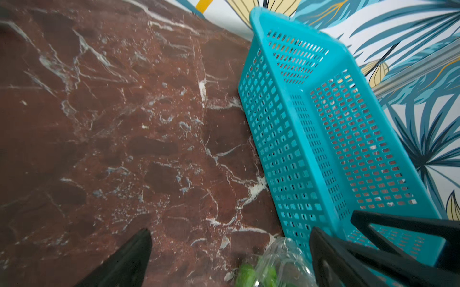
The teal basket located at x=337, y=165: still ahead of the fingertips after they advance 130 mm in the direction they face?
yep
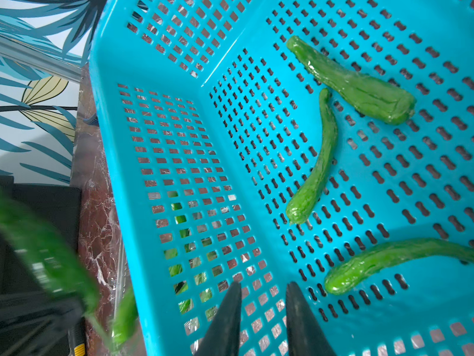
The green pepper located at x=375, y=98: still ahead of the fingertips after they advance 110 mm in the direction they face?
nope
